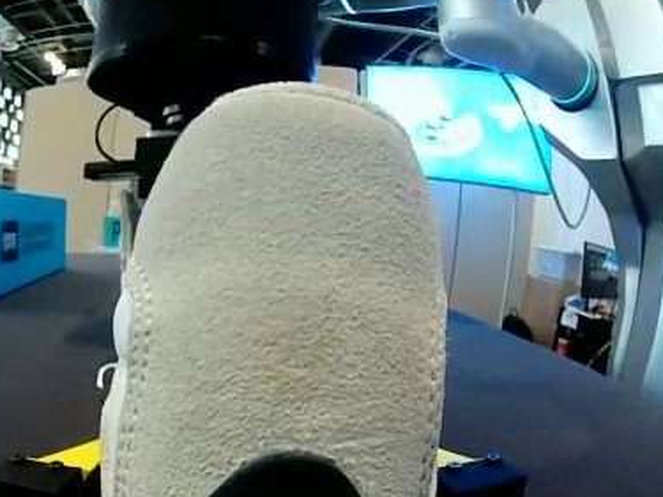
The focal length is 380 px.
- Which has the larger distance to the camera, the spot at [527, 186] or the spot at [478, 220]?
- the spot at [478, 220]
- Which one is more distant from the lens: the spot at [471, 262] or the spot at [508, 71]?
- the spot at [471, 262]
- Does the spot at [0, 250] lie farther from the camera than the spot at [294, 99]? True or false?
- true
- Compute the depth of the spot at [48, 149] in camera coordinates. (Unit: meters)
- ~2.02 meters
